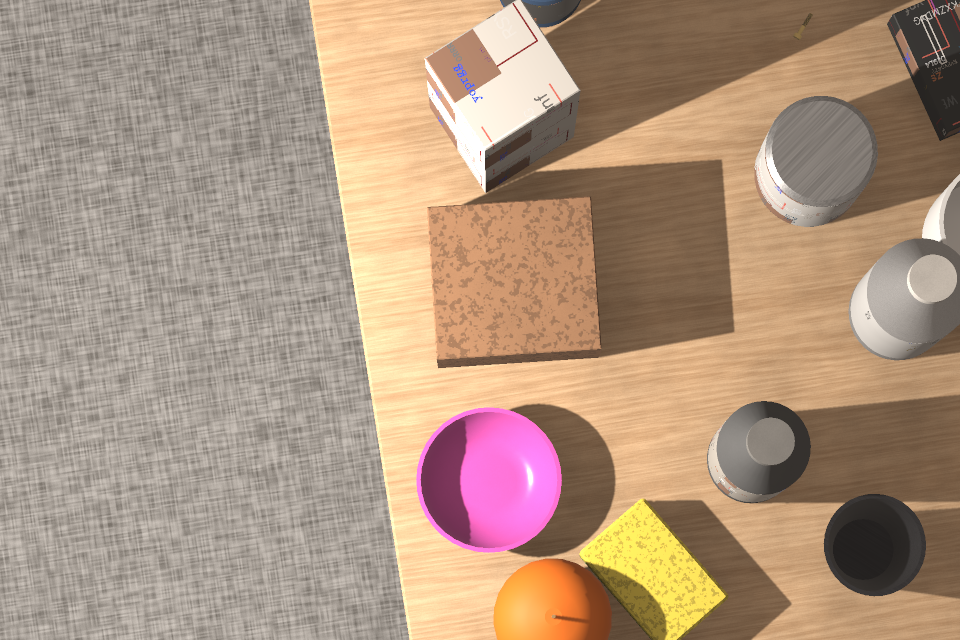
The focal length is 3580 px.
Q: Could you tell me how far apart the can at <815, 161> and the bowl at <488, 480> really are? Roughly is fine.
A: 0.3 m
Q: Compute the depth of the can at <815, 161> in camera coordinates.
A. 1.2 m
B. 4.5 m
C. 0.6 m
D. 2.3 m
A: D
Q: How far off is the box at <502, 95> from the sponge at <653, 574>?
A. 0.4 m
B. 0.2 m
C. 0.1 m
A: A
Q: In this picture, how far from the camera is the sponge at <653, 574>?
A. 2.4 m
B. 1.6 m
C. 1.0 m
A: A
Q: Under 1.8 m from the camera, the box at <502, 95>?
A. No
B. Yes
A: A
Q: Which is nearer to us in this shot, the spot at <469, 144> or the spot at <290, 618>?
A. the spot at <290, 618>
B. the spot at <469, 144>
A: B
